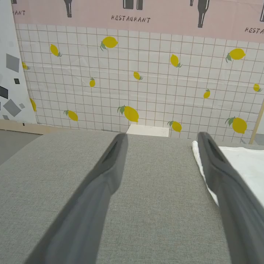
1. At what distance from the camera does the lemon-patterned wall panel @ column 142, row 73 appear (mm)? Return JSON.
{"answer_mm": 886}
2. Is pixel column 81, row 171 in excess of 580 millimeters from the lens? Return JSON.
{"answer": false}
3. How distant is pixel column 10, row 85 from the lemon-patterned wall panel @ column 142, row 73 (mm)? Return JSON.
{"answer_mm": 762}
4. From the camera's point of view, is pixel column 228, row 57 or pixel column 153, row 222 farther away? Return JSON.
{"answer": "pixel column 228, row 57"}
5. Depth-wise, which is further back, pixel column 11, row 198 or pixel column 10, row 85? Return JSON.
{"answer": "pixel column 10, row 85"}
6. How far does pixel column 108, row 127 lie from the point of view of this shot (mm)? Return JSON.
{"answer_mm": 1081}
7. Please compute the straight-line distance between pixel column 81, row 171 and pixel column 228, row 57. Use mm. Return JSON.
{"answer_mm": 792}
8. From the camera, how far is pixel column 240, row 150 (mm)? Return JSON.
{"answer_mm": 404}
